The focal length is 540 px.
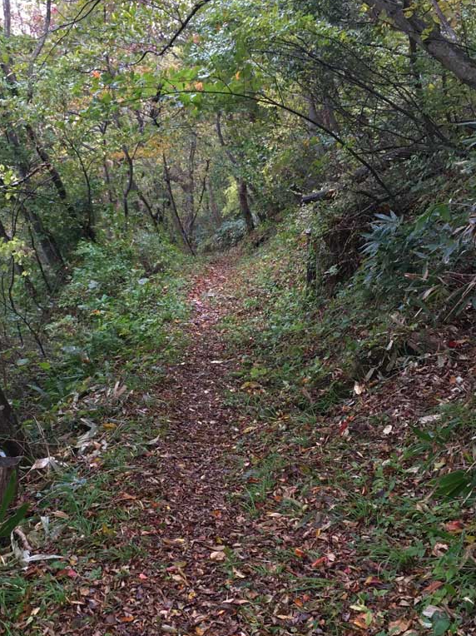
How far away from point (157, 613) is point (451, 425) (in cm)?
237

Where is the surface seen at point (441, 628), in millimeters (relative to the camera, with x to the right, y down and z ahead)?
(1003, 1536, 2617)

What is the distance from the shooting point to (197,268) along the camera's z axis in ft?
55.2

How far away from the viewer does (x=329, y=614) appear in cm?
294

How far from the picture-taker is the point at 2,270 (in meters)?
9.02

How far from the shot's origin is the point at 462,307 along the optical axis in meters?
4.82

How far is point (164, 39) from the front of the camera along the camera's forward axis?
10.9 m

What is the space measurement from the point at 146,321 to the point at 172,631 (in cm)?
623

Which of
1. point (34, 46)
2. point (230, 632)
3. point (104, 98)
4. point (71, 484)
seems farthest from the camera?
point (34, 46)

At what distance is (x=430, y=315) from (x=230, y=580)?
3056 mm

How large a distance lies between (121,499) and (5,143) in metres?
9.01

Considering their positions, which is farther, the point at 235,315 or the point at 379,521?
the point at 235,315

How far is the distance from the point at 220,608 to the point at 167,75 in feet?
15.7

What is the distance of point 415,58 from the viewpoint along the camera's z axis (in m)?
6.66

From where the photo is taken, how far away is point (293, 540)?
142 inches

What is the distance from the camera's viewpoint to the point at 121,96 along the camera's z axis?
18.0 feet

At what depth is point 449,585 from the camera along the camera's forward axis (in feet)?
9.24

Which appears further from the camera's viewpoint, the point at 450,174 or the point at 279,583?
the point at 450,174

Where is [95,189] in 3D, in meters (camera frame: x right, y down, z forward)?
(-3.36, -3.00, 12.72)

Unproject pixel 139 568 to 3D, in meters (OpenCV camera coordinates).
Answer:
(-0.65, 1.66, 3.42)

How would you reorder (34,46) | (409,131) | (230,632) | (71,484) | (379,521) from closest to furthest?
1. (230,632)
2. (379,521)
3. (71,484)
4. (409,131)
5. (34,46)

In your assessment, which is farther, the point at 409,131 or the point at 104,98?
the point at 409,131

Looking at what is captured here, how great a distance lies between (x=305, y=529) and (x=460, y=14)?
6.16 metres
